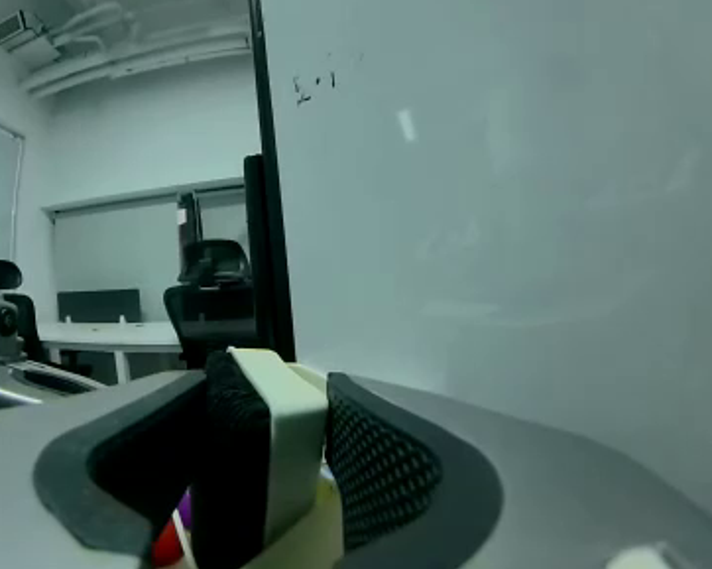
Input: What's the camera's distance to the eraser at pixel column 280, row 418?
Output: 9.3 cm
Input: camera to the surface at column 400, row 109 longer than camera to the surface at column 514, row 119? True or false?
Output: true
Input: Is the surface at column 18, row 189 farther from the camera than the surface at column 374, row 355, or is it the other way around?
Output: the surface at column 18, row 189
Input: Any idea how far the eraser at pixel column 280, row 418 is from the surface at column 514, row 119?
Output: 12.4 cm
Input: Tell which is farther away: the surface at column 278, row 497 or the surface at column 48, row 162.
Output: the surface at column 48, row 162
Input: How far from the camera would you say the surface at column 126, row 321 is?
Output: 179.1 cm
Input: Distance of the surface at column 374, row 355 relative to the surface at column 48, row 162?
Output: 332.1 cm
